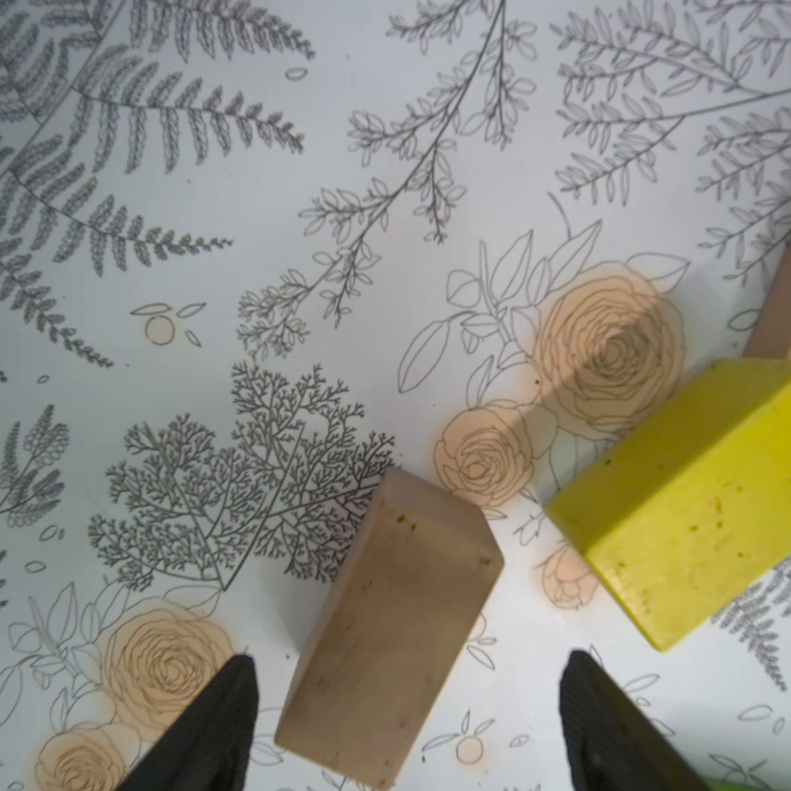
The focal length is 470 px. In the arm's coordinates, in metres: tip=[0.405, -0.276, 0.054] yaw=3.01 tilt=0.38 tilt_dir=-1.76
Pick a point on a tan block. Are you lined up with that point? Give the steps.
Tan block: at (389, 629)
Where the gripper would land: (401, 650)
Error right in the image ~ -0.003 m
Error up in the image ~ 0.005 m
Image right, in the arm's axes = (cos(yaw), sin(yaw)) = (cos(3.01), sin(3.01)) = (-0.991, 0.131)
Image up, in the arm's axes = (-sin(yaw), cos(yaw)) = (-0.131, -0.991)
Move = error right * image right + error up * image up = -0.003 * (-0.991, 0.131) + 0.005 * (-0.131, -0.991) = (0.002, -0.005) m
Goal = tip + move = (0.405, -0.276) + (0.002, -0.005) = (0.407, -0.281) m
Distance to move = sqrt(0.002**2 + (-0.005)**2) = 0.005 m
Lined up (within 0.02 m)? 0.005 < 0.02, so yes
